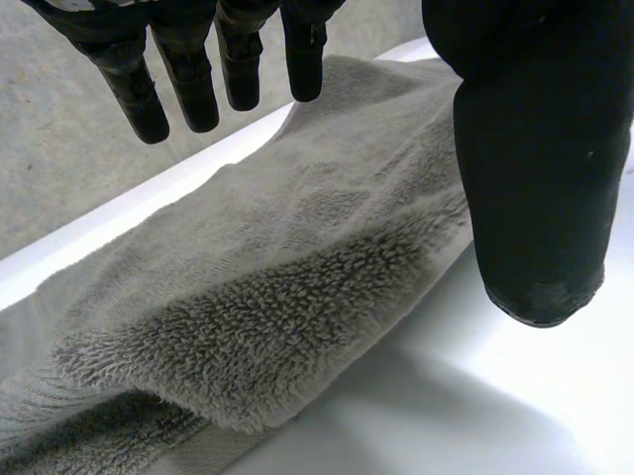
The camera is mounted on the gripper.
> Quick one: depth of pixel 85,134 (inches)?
Roughly 24.6 in.
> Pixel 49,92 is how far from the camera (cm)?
58.6 cm or so.
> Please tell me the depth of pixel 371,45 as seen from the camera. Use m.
Maybe 0.929 m.
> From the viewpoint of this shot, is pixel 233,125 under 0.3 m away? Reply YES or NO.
NO.
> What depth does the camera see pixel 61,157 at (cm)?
Around 61.1 cm.
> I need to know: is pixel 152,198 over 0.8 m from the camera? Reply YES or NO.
NO.
